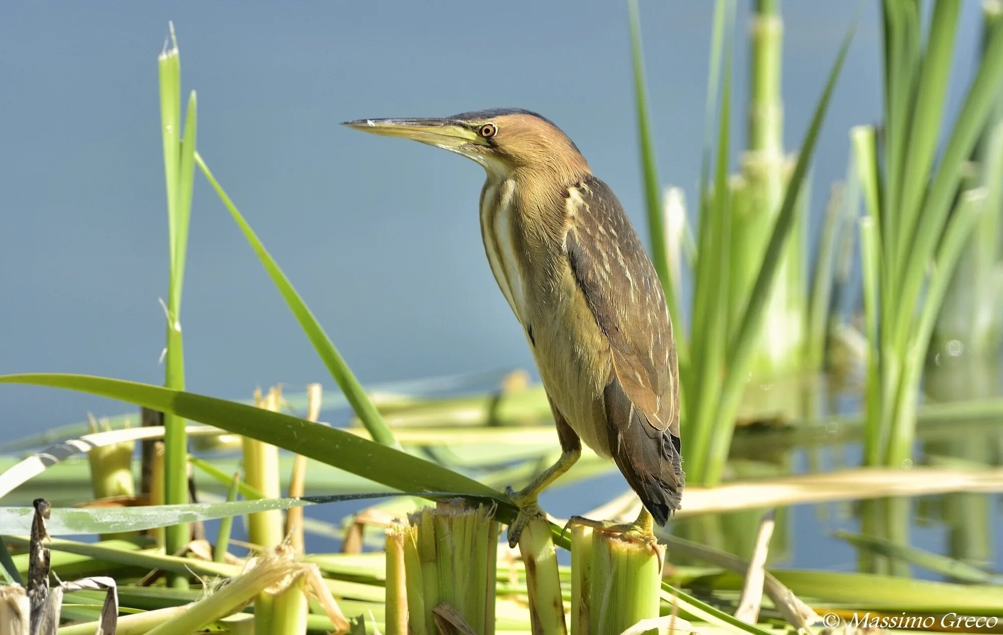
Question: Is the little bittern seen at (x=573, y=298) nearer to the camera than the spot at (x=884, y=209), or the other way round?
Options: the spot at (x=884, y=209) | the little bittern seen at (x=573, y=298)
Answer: the little bittern seen at (x=573, y=298)

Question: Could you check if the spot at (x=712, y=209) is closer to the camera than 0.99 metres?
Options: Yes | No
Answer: No

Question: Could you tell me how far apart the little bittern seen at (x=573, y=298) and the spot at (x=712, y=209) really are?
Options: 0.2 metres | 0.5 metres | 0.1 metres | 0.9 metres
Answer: 0.5 metres

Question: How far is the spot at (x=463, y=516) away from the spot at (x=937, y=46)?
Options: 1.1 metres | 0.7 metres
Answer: 0.7 metres

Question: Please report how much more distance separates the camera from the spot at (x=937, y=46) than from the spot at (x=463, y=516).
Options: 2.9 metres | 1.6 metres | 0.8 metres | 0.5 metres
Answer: 0.5 metres

